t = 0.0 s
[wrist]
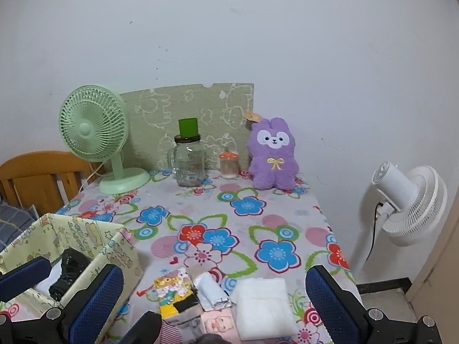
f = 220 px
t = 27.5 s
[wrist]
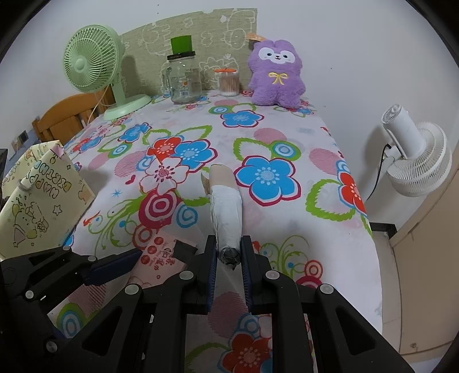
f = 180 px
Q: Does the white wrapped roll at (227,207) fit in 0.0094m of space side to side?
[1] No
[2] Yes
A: [1]
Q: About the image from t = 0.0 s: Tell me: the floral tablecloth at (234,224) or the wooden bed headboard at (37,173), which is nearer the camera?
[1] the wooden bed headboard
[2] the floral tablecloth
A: [2]
